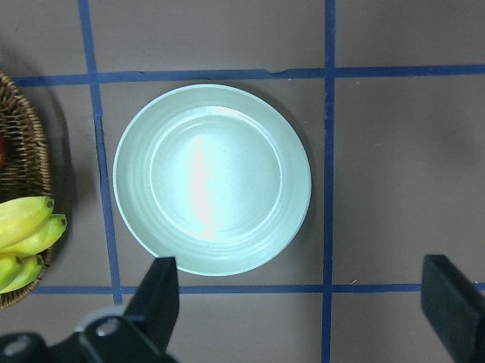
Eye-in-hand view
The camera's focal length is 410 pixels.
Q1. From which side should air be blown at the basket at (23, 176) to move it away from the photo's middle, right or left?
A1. Right.

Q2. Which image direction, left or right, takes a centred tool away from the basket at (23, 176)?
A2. Right.

